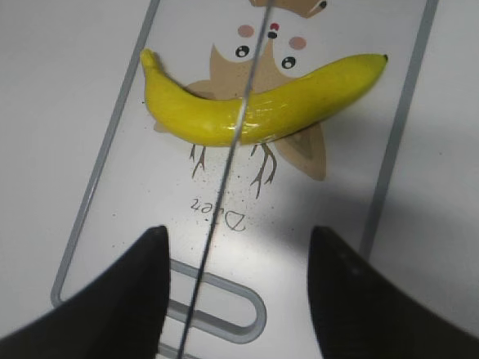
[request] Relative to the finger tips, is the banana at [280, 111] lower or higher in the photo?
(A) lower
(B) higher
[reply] (B)
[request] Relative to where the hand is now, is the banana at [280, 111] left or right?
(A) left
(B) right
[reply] (B)
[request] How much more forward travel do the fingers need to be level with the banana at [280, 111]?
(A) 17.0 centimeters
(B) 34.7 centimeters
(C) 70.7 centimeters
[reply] (A)
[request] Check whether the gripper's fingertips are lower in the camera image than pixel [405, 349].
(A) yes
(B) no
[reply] (B)
